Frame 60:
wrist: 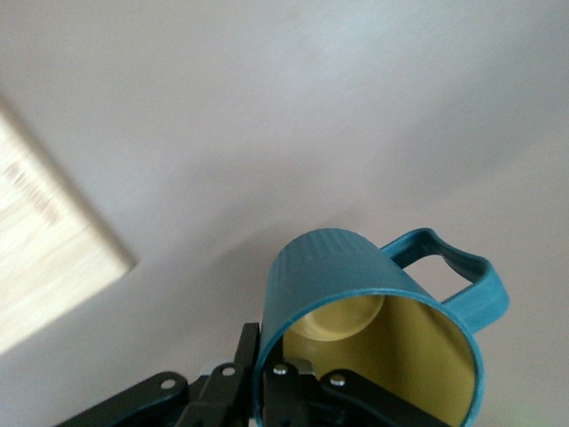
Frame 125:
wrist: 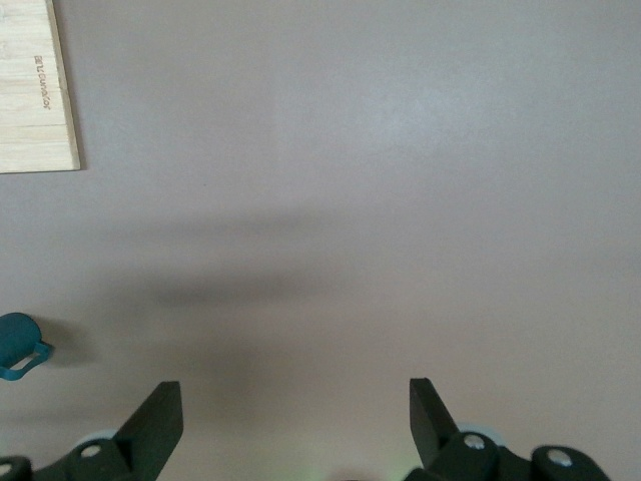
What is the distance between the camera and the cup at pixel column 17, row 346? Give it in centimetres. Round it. About 58 cm from the camera.
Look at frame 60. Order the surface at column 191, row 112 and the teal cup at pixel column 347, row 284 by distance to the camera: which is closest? The teal cup at pixel column 347, row 284, it seems.
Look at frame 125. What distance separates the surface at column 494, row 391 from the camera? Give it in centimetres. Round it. About 63 cm from the camera.
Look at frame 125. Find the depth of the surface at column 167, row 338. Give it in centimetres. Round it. 63 cm from the camera.
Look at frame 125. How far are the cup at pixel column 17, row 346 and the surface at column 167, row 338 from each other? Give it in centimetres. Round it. 22 cm
